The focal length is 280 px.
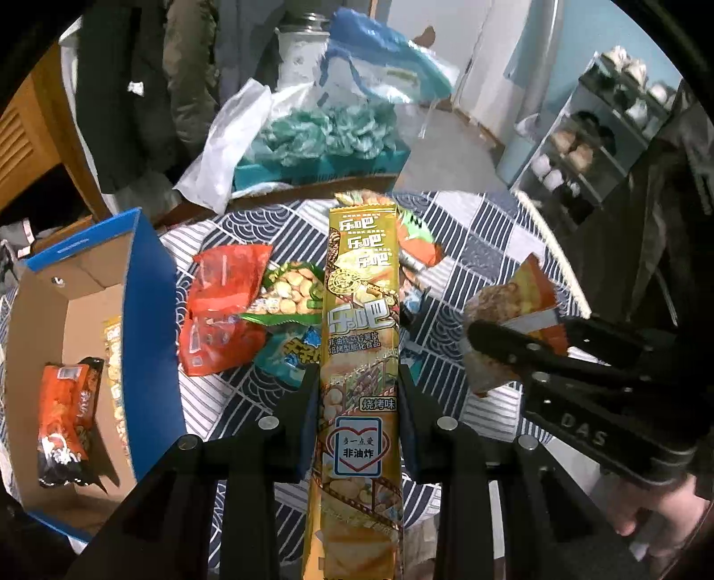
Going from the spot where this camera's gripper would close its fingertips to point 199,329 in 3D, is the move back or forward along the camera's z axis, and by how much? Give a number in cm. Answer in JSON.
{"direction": "forward", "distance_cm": 9.0}

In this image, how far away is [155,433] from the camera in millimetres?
154

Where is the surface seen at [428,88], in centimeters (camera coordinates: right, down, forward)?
(11.7, -34.1, 33.2)

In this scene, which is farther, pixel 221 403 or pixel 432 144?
pixel 432 144

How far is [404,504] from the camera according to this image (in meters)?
0.206

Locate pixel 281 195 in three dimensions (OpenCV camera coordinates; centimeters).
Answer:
(-13.5, -19.3, 46.5)

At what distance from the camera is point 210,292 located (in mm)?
244

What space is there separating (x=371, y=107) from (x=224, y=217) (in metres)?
0.299

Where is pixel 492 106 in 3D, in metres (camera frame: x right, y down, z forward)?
(0.846, -1.197, 1.218)

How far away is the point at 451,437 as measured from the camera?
0.071 metres

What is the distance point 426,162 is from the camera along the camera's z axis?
1.093 meters

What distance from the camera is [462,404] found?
0.280 m

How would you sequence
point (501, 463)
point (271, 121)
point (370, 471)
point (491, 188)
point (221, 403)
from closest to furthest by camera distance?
point (501, 463) < point (370, 471) < point (221, 403) < point (271, 121) < point (491, 188)

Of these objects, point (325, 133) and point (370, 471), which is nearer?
point (370, 471)

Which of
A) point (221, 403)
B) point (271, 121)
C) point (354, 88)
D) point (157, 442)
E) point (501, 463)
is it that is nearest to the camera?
point (501, 463)

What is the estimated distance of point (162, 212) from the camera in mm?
618

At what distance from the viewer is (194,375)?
212mm

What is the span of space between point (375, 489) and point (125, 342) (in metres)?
0.193

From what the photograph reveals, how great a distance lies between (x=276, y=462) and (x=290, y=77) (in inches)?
29.08

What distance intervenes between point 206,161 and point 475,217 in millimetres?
464

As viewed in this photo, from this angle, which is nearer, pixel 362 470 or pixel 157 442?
pixel 362 470

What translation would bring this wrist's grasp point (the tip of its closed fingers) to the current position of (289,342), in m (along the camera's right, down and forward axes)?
(-0.063, 0.006, 0.125)

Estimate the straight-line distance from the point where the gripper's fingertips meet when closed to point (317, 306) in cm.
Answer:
9.4

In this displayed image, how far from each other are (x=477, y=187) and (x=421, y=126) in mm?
842

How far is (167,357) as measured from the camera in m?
0.221

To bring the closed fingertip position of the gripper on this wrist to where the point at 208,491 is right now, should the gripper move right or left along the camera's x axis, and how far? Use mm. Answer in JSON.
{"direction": "left", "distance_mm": 43}

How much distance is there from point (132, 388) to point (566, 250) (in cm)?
113.9
